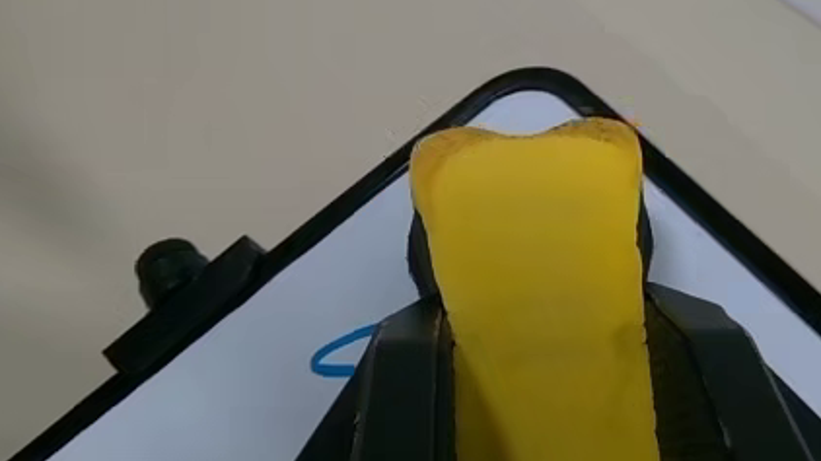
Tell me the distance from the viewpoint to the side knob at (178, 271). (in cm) Approx. 13.8 cm
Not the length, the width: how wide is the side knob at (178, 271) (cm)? Approx. 1.2 cm
